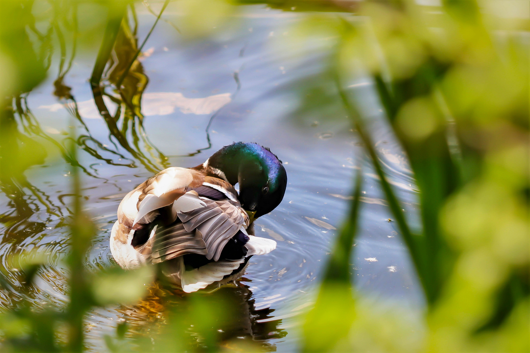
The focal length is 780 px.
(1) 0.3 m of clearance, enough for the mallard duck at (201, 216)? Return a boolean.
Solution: True
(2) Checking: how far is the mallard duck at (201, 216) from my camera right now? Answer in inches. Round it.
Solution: Looks like 47 in.
